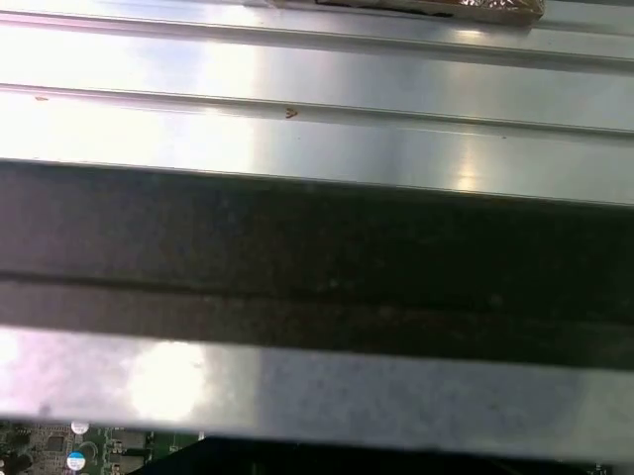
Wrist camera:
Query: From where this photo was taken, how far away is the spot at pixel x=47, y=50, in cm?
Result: About 20.7 cm.
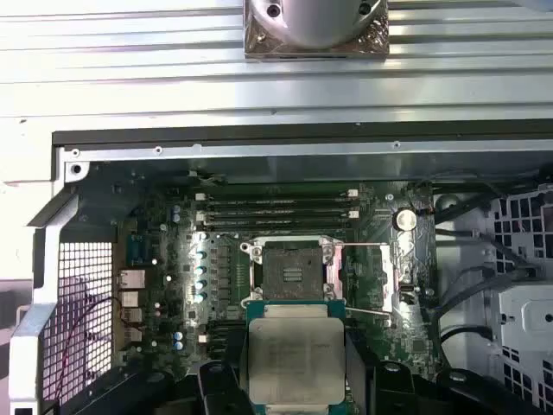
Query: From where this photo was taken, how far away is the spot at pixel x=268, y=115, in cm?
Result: About 37.5 cm.
